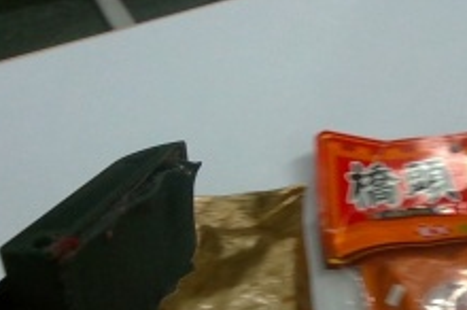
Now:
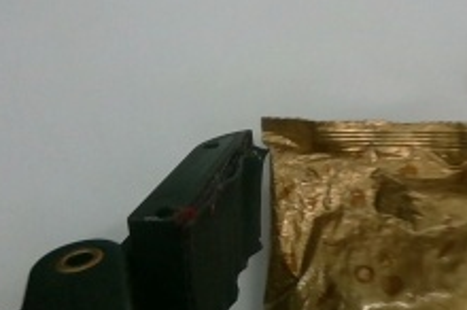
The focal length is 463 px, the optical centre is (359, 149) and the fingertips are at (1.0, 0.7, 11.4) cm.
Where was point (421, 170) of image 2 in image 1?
[234, 223]
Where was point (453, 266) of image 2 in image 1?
[238, 274]
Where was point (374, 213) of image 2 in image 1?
[198, 251]
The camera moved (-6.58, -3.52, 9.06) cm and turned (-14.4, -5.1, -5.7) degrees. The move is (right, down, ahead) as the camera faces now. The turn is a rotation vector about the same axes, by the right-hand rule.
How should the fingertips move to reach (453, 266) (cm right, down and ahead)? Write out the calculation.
Match in image 1: (238, 274)
Lens distortion: small
With the camera's turn undone = (238, 274) rotated by (14.4, 5.1, 5.7) degrees = (279, 144)
Disparity in x = 279 - 453 = -174 px
Pixels from centre = 279 - 359 = -80 px
Depth = (focal length × move right - pixels from centre × move ahead) / disparity = (463 × (-6.58) - (-80) × 9.06) / (-174) = (-3046.54 - (-724.8)) / (-174) = -2321.74 / (-174) = 13.3 cm
Right of the camera = (x - centre x) × depth / focal length = (453 - 359) × 13.3 / 463 = 2.7 cm
Down from the camera = (y - centre y) × depth / focal length = (266 - 149) × 13.3 / 463 = 3.4 cm
Offset = (right, down, depth) - fingertips = (2.7, 3.4, 13.3) - (1.0, 0.7, 11.4) = (1.7, 2.7, 1.9) cm
Between the fingers? no
